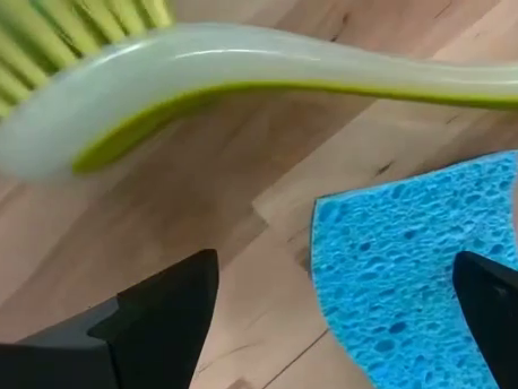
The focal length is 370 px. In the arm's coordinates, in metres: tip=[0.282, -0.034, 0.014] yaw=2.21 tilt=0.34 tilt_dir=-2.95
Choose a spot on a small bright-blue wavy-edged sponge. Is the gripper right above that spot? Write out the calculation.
Small bright-blue wavy-edged sponge: at (421, 271)
Where the gripper would land: (344, 270)
Error right in the picture ≈ 0.021 m
Error up in the picture ≈ 0.000 m
Picture right, in the arm's axes = (cos(yaw), sin(yaw)) = (cos(2.21), sin(2.21)) = (-0.597, 0.803)
Picture up, in the arm's axes = (-sin(yaw), cos(yaw)) = (-0.803, -0.597)
Move = error right × picture right + error up × picture up = 0.021 × (-0.597, 0.803) + 0.000 × (-0.803, -0.597) = (-0.013, 0.017) m
Goal = tip + move = (0.282, -0.034) + (-0.013, 0.017) = (0.269, -0.017) m
Distance to move = √((-0.013)² + 0.017²) = 0.021 m
Lined up (within 0.02 m)? 0.021 ≥ 0.02, so no
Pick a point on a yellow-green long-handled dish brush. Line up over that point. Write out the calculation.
Yellow-green long-handled dish brush: at (284, 78)
Where the gripper would land: (344, 270)
Error right in the picture ≈ -0.018 m
Error up in the picture ≈ 0.053 m
Picture right, in the arm's axes = (cos(yaw), sin(yaw)) = (cos(2.21), sin(2.21)) = (-0.597, 0.803)
Picture up, in the arm's axes = (-sin(yaw), cos(yaw)) = (-0.803, -0.597)
Move = error right × picture right + error up × picture up = -0.018 × (-0.597, 0.803) + 0.053 × (-0.803, -0.597) = (-0.032, -0.046) m
Goal = tip + move = (0.282, -0.034) + (-0.032, -0.046) = (0.250, -0.080) m
Distance to move = √((-0.032)² + (-0.046)²) = 0.056 m
Lined up before the move (within 0.02 m)? 0.056 ≥ 0.02, so no
